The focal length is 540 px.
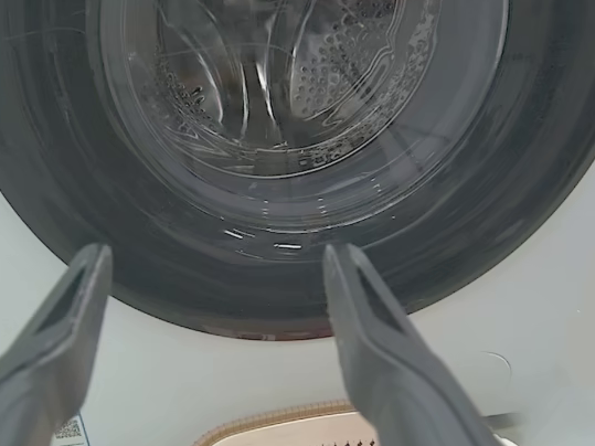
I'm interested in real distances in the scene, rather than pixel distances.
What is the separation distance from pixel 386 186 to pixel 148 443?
0.371 m

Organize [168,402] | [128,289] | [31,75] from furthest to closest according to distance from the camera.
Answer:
1. [168,402]
2. [128,289]
3. [31,75]

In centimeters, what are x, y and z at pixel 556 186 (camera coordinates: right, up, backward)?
(21.1, 3.0, -46.8)

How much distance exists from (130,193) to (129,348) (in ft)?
0.539

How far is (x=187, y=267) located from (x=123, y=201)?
0.253 feet

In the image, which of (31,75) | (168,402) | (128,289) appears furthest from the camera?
(168,402)

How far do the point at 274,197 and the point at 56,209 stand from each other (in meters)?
0.183

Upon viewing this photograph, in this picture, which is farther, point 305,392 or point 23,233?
point 305,392

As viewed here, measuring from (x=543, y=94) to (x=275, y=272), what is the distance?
252 mm

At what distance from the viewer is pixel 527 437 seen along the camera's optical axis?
691mm

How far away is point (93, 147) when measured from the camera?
38.7cm

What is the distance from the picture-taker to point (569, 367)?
2.661 ft

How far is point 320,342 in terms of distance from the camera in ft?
1.727

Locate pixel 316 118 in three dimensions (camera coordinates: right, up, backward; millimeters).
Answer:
(16, 90, -473)

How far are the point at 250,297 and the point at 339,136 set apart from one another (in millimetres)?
162

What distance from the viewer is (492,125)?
46.3 cm

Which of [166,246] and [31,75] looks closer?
[31,75]

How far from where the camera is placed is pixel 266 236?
459 mm

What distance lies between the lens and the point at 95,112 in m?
0.381

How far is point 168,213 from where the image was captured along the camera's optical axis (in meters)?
0.430

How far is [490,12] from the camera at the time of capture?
42.7cm

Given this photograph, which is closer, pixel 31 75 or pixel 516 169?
pixel 31 75

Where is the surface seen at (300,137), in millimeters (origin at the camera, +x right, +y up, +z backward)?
(3, 75, -476)
